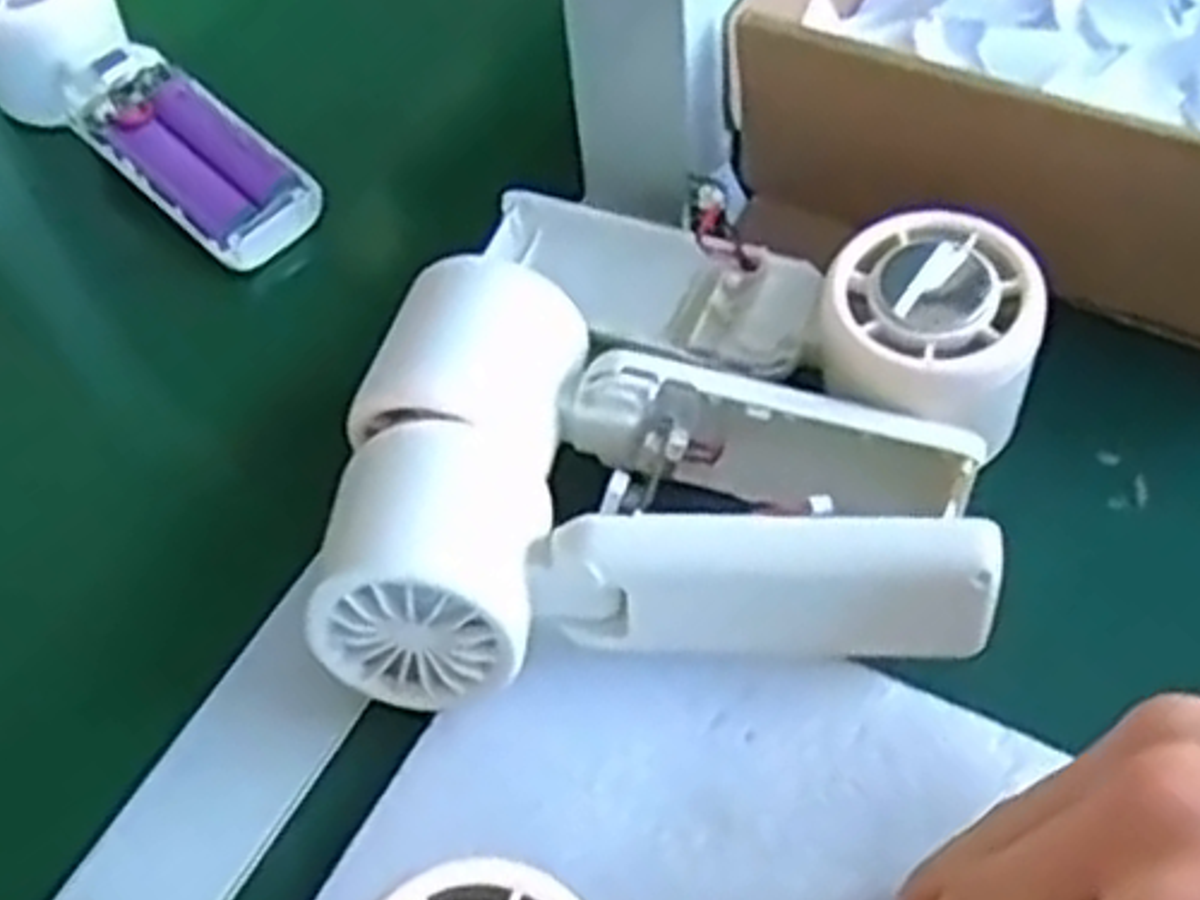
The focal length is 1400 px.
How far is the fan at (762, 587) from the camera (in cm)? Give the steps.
Endpoints: (325, 530), (982, 648)
Physical size: about 16.6 cm
Apparent size = sqrt((982 - 325)^2 + (648 - 530)^2) = 668 px
Distance = focal length * physical size / apparent size = 1400 * 16.6 / 668 = 34.8 cm
